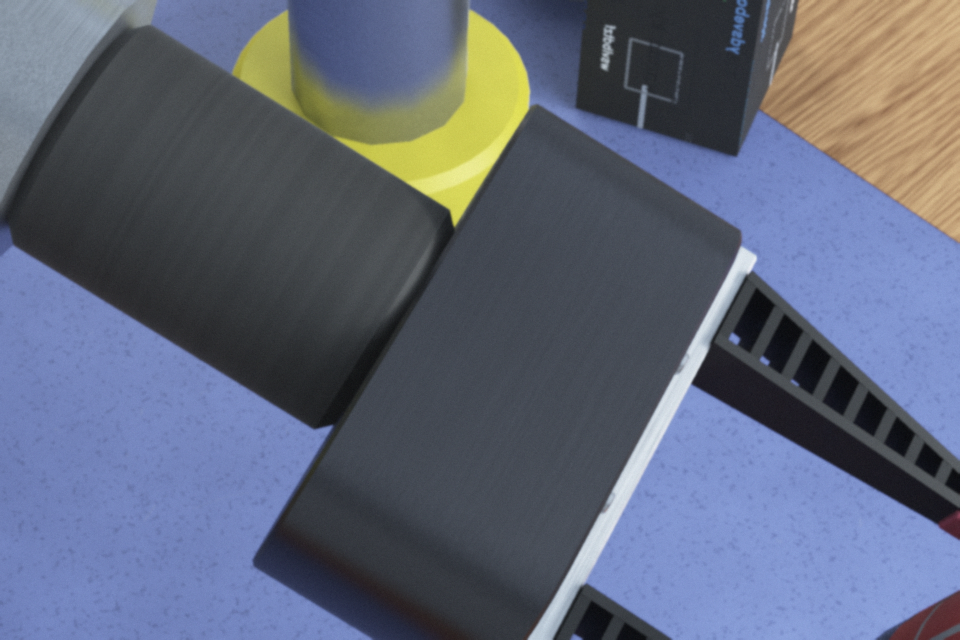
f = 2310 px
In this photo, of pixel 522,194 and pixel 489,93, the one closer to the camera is pixel 522,194.
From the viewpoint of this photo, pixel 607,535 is 452 mm away.
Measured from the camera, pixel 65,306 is 821 mm away.
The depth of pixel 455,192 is 825 mm.
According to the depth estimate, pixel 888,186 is 869 mm from the camera.
